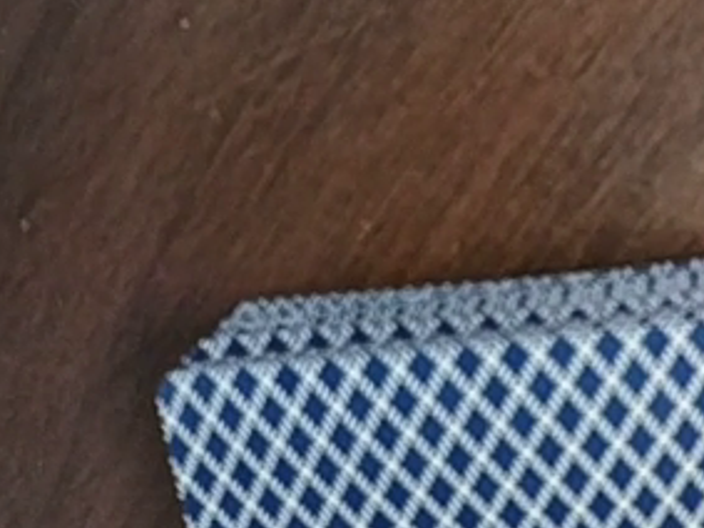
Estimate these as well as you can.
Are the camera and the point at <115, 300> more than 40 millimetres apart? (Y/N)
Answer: Y
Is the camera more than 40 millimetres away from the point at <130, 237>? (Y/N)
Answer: Y
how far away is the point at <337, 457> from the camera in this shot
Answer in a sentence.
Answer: It's 76 millimetres away.
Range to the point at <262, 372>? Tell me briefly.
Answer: Roughly 76 millimetres.
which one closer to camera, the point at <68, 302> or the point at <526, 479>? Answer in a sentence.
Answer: The point at <526, 479> is the nearer one.
